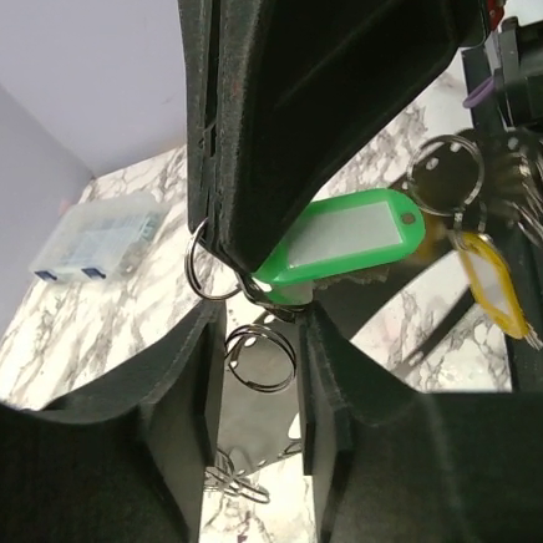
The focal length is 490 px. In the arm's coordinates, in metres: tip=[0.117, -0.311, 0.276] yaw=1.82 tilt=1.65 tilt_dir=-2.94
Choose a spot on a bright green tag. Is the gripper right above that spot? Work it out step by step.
Bright green tag: pixel (369, 228)
Where the gripper would land: (465, 534)
Offset right in the image ≈ 0.041 m, ignoring height (the point only appears left of the landing spot because of the viewpoint)
Offset up in the image ≈ 0.001 m
Image right, in the arm's axes = (cos(yaw), sin(yaw)) = (cos(1.82), sin(1.82)) = (-0.247, 0.969)
Image up, in the arm's axes = (-sin(yaw), cos(yaw)) = (-0.969, -0.247)
Move = offset right * image right + offset up * image up = 0.041 * (-0.247, 0.969) + 0.001 * (-0.969, -0.247) = (-0.011, 0.039) m
New position = tip + move = (0.117, -0.311) + (-0.011, 0.039) = (0.106, -0.272) m
Length of the move = sqrt((-0.011)^2 + 0.039^2) = 0.041 m
Lined up (within 0.02 m)? 0.041 >= 0.02, so no
